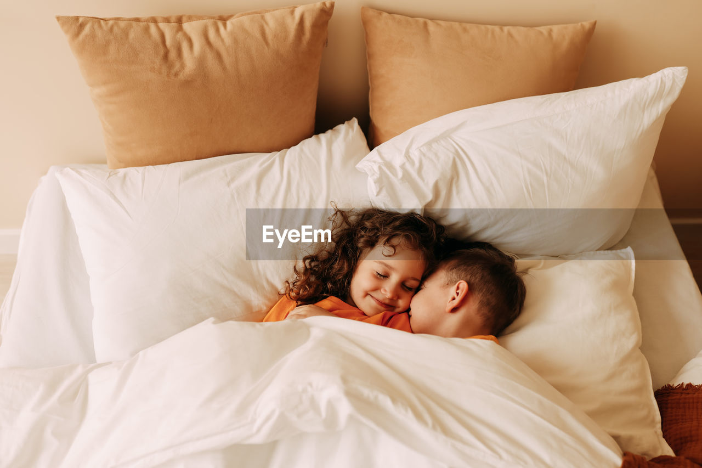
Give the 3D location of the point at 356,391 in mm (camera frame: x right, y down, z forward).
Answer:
(8, 241, 726)

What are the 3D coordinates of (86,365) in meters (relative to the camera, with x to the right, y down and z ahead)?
(-0.51, 0.25, 0.91)

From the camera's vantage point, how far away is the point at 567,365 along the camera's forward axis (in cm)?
94

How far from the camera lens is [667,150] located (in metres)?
1.61

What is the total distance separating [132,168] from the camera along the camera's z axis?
1.08 metres

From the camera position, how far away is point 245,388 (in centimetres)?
75

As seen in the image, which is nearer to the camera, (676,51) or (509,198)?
(509,198)

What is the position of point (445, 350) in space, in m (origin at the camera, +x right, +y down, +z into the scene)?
(0.16, 0.20, 0.82)

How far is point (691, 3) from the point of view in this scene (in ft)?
4.11

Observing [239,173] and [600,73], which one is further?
[600,73]

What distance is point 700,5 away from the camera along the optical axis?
1.26 metres

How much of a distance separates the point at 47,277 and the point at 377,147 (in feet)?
2.71

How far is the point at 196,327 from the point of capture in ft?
2.78

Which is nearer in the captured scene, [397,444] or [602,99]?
[397,444]

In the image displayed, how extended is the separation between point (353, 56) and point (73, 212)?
792 millimetres

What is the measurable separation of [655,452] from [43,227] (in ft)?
4.67

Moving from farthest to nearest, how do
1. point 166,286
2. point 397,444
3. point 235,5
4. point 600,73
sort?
point 600,73 > point 235,5 > point 166,286 > point 397,444

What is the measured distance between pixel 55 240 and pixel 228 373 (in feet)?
2.22

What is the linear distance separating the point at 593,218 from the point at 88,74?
1.19 m

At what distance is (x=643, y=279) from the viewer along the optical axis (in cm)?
119

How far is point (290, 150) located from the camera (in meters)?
1.16

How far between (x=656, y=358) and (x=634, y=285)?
0.19 m

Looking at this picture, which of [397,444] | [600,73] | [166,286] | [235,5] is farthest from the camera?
[600,73]
